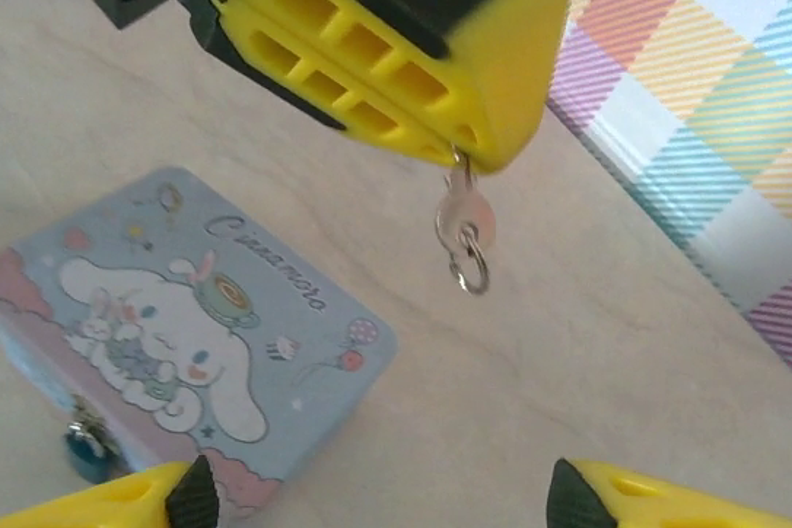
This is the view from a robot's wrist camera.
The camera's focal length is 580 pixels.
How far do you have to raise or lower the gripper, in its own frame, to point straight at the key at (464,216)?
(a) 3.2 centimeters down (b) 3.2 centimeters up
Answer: (b) 3.2 centimeters up
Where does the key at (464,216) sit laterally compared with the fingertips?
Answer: 1.7 centimeters to the right
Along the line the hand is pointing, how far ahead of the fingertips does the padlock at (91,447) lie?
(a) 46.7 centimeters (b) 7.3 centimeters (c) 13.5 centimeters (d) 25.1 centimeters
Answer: (c) 13.5 centimeters
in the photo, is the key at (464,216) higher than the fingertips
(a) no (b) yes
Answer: (b) yes
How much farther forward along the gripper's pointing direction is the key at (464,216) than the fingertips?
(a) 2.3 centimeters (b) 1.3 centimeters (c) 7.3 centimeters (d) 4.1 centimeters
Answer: (d) 4.1 centimeters
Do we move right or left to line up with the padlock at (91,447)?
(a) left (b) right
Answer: (a) left
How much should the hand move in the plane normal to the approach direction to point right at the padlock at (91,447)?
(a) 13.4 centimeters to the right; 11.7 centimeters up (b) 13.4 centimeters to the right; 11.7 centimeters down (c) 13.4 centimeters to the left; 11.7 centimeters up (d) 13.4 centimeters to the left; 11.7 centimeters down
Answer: (d) 13.4 centimeters to the left; 11.7 centimeters down
